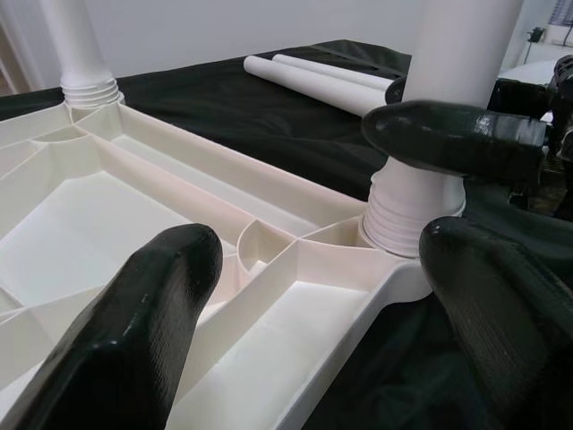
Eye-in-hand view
more remote of the spot at pixel 158,130 and the spot at pixel 407,368 - the spot at pixel 158,130
the spot at pixel 280,340 depth - 18.1 centimeters
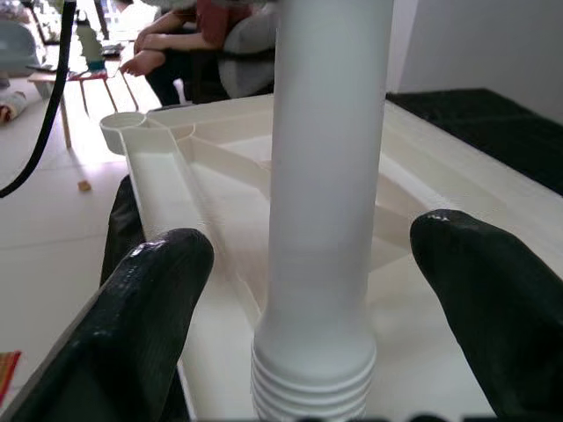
the spot at pixel 333,277 depth - 10.1 centimeters
